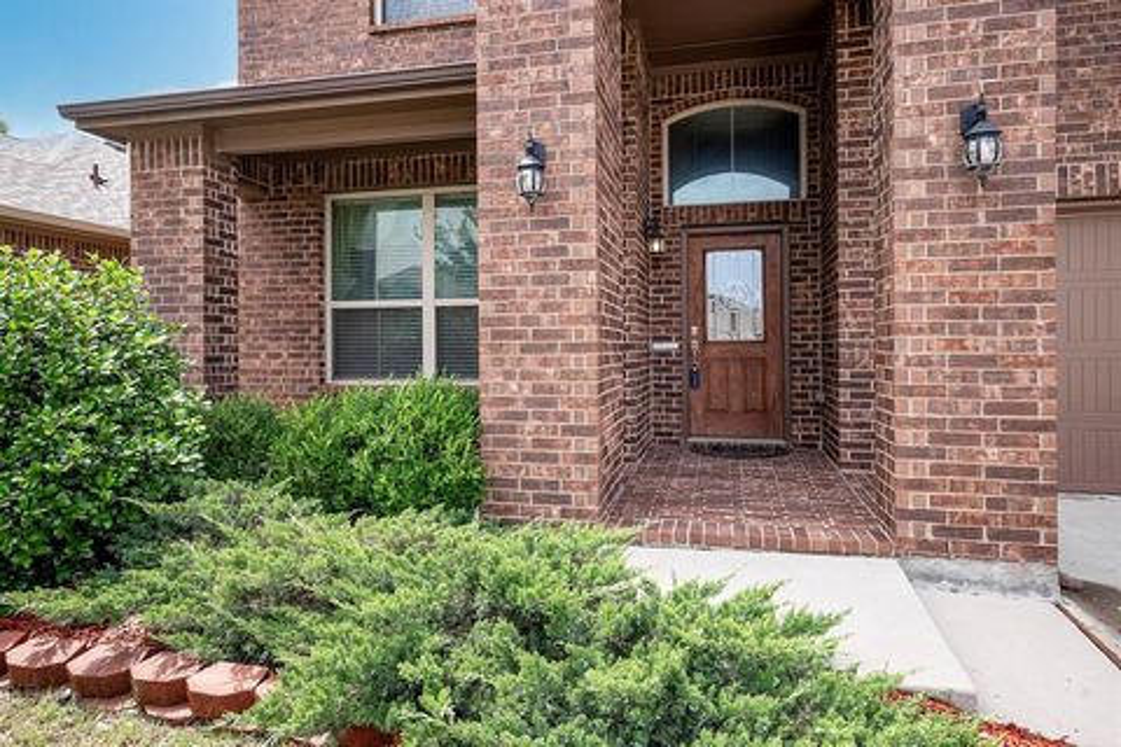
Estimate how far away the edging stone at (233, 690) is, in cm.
240.0
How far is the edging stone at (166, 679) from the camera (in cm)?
247.7
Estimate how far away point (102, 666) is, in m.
2.59
